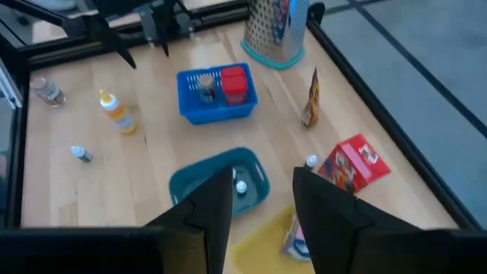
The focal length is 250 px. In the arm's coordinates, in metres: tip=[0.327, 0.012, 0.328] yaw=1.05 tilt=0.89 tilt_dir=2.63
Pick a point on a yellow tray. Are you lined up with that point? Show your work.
Yellow tray: at (257, 257)
Where the gripper would land if it went straight down: (253, 252)
Gap right in the picture ≈ 0.006 m
Gap up in the picture ≈ -0.007 m
Picture right, in the arm's axes = (cos(yaw), sin(yaw)) = (cos(1.05), sin(1.05)) = (0.498, 0.867)
Picture up, in the arm's axes = (-sin(yaw), cos(yaw)) = (-0.867, 0.498)
Move = gap right × picture right + gap up × picture up = 0.006 × (0.498, 0.867) + (-0.007) × (-0.867, 0.498) = (0.009, 0.002) m
Target = tip + move = (0.327, 0.012) + (0.009, 0.002) = (0.336, 0.014) m
Distance to move = √(0.009² + 0.002²) = 0.009 m
Lined up (within 0.02 m)? 0.009 < 0.02, so yes
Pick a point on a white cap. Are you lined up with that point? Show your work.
White cap: at (240, 186)
Where the gripper would land if it went straight down: (253, 252)
Gap right in the picture ≈ -0.021 m
Gap up in the picture ≈ 0.099 m
Picture right, in the arm's axes = (cos(yaw), sin(yaw)) = (cos(1.05), sin(1.05)) = (0.498, 0.867)
Picture up, in the arm's axes = (-sin(yaw), cos(yaw)) = (-0.867, 0.498)
Move = gap right × picture right + gap up × picture up = -0.021 × (0.498, 0.867) + 0.099 × (-0.867, 0.498) = (-0.096, 0.031) m
Target = tip + move = (0.327, 0.012) + (-0.096, 0.031) = (0.231, 0.043) m
Distance to move = √((-0.096)² + 0.031²) = 0.101 m
Lined up (within 0.02 m)? 0.101 ≥ 0.02, so no
